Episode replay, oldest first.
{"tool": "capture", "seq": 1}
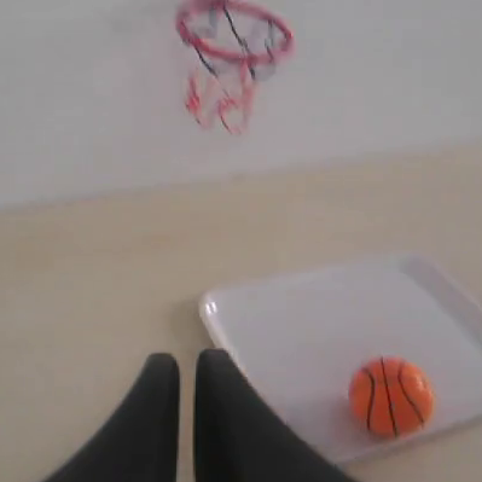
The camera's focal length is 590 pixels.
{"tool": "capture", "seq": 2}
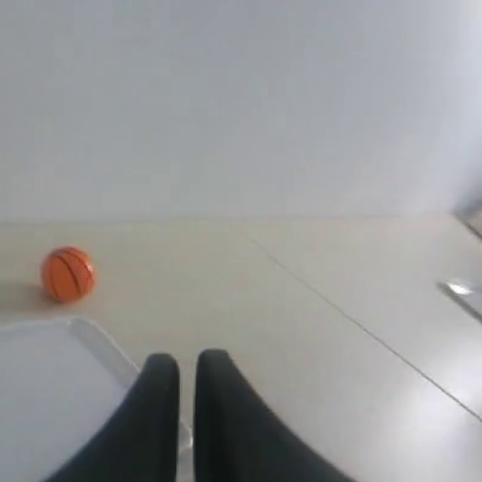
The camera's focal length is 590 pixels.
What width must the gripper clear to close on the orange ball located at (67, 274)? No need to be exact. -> roughly 6 centimeters
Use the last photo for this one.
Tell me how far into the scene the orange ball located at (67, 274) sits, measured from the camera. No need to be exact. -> It's 64 centimeters away.
